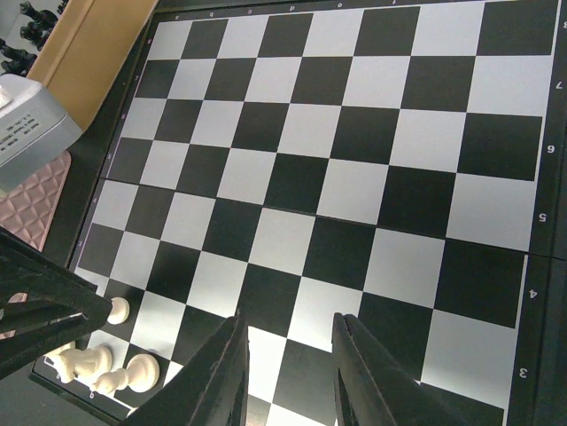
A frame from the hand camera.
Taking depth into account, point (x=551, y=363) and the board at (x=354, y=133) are 13 centimeters apart.
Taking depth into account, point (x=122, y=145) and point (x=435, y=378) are 24 centimeters apart.
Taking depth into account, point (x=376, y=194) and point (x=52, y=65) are 24 centimeters apart.
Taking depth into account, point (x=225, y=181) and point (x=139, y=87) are 11 centimeters apart.
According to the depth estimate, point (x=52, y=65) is 25 centimeters from the camera.
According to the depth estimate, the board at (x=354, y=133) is 19 centimeters from the camera.
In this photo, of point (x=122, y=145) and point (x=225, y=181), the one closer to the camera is point (x=225, y=181).
